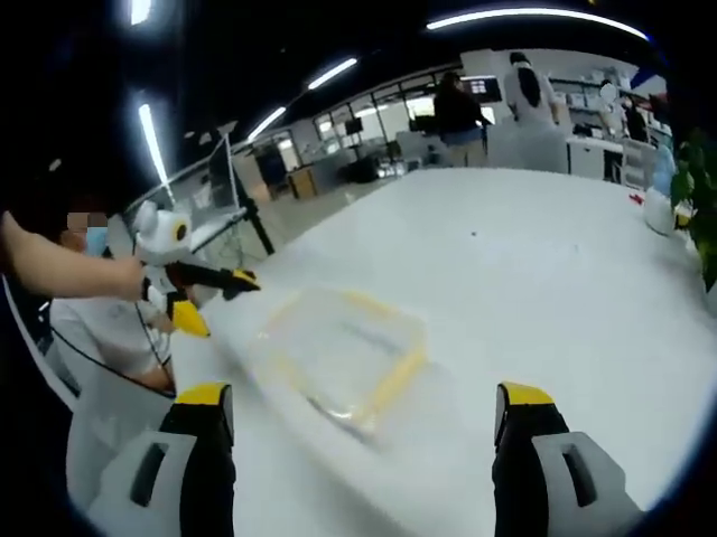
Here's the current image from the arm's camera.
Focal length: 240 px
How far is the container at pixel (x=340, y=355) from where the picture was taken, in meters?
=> I'd say 0.283 meters.
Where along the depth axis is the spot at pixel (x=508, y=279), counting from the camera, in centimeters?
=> About 29.7 centimeters.
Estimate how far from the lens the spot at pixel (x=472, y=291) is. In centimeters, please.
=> It's about 30.5 centimeters away.
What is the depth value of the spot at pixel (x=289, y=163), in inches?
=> Looks like 183.2 inches.
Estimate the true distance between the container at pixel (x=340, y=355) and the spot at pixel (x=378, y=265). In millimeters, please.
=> About 198 millimeters apart.
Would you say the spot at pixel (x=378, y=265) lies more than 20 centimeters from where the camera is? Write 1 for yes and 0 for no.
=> 1
